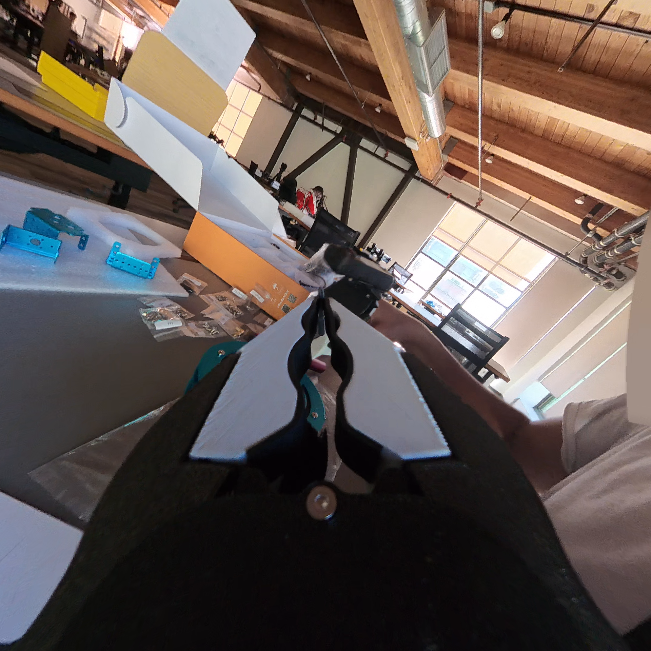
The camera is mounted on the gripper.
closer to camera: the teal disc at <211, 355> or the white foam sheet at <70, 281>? The teal disc.
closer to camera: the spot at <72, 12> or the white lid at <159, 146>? The white lid at <159, 146>.
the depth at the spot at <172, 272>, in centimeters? About 46.8 centimeters.
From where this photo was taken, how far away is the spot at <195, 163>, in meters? About 0.528 meters.
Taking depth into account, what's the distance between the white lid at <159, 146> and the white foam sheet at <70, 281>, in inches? About 15.3 inches.
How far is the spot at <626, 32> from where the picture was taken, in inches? About 85.4 inches.
